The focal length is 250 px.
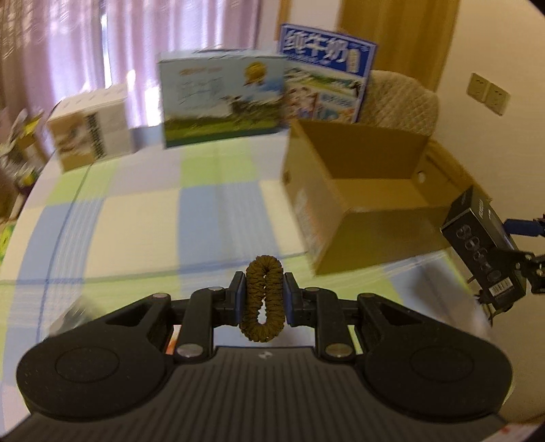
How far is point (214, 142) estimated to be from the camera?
0.552 metres

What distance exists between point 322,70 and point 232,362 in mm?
613

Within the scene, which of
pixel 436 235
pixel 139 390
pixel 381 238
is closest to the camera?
pixel 139 390

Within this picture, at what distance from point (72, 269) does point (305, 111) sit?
604 mm

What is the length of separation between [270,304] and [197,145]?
1.571ft

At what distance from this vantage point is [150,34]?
3.212 ft

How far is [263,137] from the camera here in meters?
0.595

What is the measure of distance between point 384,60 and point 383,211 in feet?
2.111

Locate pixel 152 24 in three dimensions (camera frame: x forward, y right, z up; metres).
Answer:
(0.944, -0.591, 1.002)

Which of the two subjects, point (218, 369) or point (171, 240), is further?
point (171, 240)

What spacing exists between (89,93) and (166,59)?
0.221 metres

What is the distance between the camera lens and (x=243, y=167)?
50.0 cm

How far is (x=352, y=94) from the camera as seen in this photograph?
53.5cm

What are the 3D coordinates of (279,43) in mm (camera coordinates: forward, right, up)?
(498, 32, 407)

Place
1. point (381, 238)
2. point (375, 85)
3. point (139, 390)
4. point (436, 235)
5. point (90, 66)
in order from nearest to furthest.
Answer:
point (139, 390)
point (381, 238)
point (436, 235)
point (375, 85)
point (90, 66)

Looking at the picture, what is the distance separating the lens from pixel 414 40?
574 mm

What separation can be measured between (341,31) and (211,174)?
52.4 cm

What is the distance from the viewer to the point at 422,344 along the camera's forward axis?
2.17 inches

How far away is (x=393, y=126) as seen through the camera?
0.727m

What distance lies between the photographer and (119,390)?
40 mm

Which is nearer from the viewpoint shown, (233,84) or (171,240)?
(171,240)

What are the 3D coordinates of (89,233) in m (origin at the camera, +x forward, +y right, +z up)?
(0.339, -0.284, -0.027)

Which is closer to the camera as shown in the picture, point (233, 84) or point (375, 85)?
point (233, 84)
